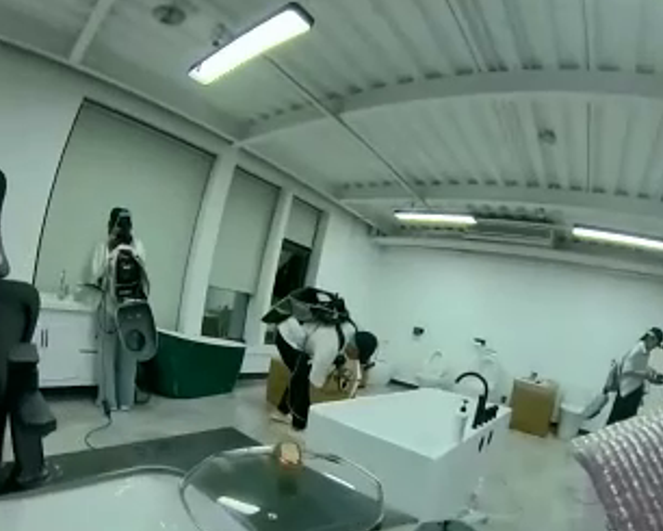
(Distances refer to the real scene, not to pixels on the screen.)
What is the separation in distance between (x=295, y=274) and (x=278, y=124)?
7.328 feet

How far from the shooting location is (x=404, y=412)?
1.650m

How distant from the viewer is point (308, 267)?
5.209 metres

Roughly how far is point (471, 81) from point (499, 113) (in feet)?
1.557

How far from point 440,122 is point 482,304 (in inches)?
109.40

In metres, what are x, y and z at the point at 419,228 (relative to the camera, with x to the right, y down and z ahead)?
(1.360, -0.623, 5.225)

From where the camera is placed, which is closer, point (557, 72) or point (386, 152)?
point (557, 72)

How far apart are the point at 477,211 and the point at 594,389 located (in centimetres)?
303.1

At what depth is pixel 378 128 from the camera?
130.89 inches

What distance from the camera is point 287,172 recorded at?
14.986ft

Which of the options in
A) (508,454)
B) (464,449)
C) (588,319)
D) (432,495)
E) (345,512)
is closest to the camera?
(345,512)

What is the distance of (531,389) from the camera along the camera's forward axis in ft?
10.800

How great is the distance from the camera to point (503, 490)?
1.704 metres

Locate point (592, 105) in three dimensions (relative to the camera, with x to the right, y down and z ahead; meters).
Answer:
(1.732, -1.314, 1.883)

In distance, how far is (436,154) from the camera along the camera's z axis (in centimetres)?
345.8

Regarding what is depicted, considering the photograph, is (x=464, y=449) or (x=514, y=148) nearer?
(x=464, y=449)

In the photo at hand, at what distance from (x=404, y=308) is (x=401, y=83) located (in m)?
3.564

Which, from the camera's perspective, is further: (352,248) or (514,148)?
(352,248)

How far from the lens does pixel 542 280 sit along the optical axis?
4.045 m

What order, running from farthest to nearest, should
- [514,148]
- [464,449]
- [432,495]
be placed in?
[514,148], [464,449], [432,495]

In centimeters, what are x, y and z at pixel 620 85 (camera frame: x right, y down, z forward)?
(161.6, -127.2, 149.3)

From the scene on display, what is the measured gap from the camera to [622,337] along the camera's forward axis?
10.317 feet

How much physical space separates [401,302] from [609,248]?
10.989 ft
